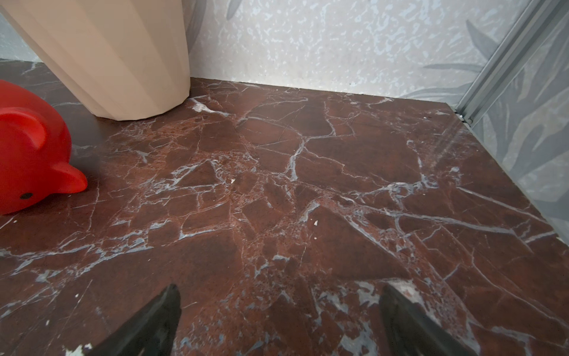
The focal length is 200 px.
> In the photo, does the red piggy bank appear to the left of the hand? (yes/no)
yes
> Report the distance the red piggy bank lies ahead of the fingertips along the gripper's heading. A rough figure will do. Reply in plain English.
4 in forward.
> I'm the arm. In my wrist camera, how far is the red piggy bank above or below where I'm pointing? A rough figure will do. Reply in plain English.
You need 2 in up.
